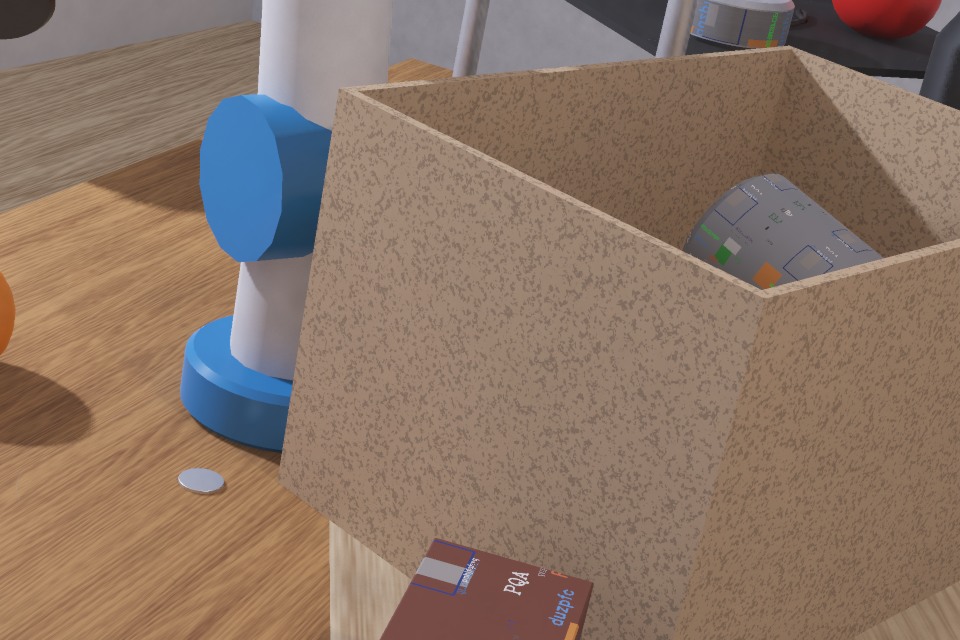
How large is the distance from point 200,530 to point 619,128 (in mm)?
336

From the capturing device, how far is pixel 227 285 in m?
1.154

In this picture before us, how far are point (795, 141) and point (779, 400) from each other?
41.4cm

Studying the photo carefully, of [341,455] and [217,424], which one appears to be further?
[217,424]

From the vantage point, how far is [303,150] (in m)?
0.898

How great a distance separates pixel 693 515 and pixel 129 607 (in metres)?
0.265

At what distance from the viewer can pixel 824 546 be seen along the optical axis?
2.698ft

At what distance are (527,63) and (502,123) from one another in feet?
12.190

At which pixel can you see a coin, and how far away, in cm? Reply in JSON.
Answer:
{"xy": [201, 481], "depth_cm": 91.2}

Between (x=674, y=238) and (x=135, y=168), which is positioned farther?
(x=135, y=168)

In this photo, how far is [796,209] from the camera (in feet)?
2.942

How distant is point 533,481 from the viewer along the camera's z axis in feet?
2.607

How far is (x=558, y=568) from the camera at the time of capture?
793mm

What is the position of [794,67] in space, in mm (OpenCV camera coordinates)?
(198, -159, 1101)

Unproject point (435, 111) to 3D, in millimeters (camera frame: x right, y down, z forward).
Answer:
(-23, -106, 890)

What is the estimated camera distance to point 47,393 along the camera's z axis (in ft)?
3.193

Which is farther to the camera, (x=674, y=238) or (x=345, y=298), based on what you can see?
(x=674, y=238)

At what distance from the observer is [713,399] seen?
71.4cm
